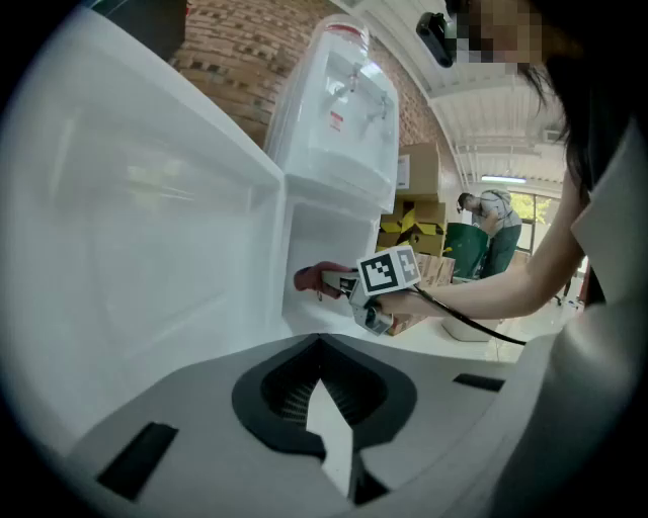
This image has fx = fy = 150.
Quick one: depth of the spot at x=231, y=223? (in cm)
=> 17.2
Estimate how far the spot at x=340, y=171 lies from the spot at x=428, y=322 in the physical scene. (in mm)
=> 749
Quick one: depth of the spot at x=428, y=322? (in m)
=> 0.607
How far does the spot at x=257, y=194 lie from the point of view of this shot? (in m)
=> 0.190
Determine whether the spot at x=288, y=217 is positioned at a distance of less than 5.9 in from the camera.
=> No.
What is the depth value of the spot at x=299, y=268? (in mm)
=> 477
